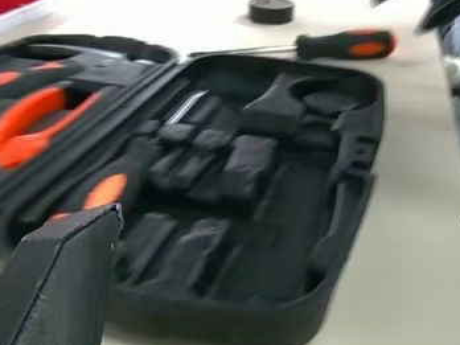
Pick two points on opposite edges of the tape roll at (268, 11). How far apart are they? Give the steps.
Actual size ≈ 4.6 cm
Endpoints: (249, 11), (294, 11)
Size in the image = 294 - 249 = 45 px
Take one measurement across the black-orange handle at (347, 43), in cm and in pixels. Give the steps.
Actual size ≈ 8.5 cm
Endpoints: (296, 43), (395, 43)
Size in the image = 395 - 296 = 99 px
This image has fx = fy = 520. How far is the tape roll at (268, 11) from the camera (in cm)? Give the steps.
Depth = focal length × actual size / size in the image = 520 × 4.6 / 45 = 53.2 cm
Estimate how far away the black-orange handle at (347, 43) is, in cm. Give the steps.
Depth = focal length × actual size / size in the image = 520 × 8.5 / 99 = 44.6 cm
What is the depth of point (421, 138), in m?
0.329
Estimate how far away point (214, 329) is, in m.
0.176
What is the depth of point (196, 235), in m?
0.214
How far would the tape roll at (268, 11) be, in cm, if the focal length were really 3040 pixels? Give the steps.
Depth = focal length × actual size / size in the image = 3040 × 4.6 / 45 = 310.8 cm
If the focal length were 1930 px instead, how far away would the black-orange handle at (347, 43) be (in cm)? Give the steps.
Depth = focal length × actual size / size in the image = 1930 × 8.5 / 99 = 165.7 cm
